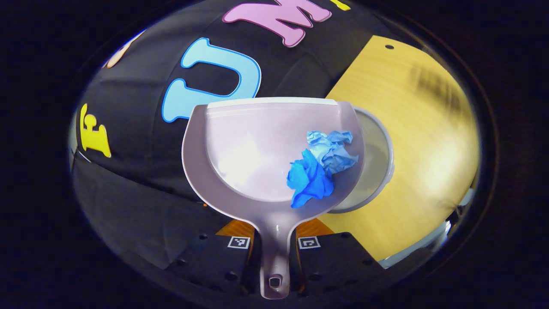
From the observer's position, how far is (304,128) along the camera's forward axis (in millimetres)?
144

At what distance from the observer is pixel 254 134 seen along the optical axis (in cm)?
14.2

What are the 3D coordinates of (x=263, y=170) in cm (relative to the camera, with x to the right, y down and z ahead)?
(-1.1, 1.5, 14.1)

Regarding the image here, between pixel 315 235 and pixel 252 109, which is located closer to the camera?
pixel 315 235

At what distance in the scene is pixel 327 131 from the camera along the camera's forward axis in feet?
0.473

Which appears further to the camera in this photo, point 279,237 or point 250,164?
point 250,164

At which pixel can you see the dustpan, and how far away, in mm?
(257, 163), 141 mm

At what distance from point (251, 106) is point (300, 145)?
0.235ft

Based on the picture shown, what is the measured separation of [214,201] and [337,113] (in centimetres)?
17.0

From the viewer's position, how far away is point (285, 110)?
0.465 feet

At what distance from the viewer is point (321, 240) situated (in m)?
0.066

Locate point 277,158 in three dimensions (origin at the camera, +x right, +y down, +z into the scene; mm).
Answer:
(4, 2, 142)

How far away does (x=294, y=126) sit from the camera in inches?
5.64

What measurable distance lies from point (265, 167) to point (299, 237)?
3.40 inches

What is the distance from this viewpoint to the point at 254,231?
0.091 meters

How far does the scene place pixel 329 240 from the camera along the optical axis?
6.6 centimetres

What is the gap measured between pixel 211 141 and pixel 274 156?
0.238ft
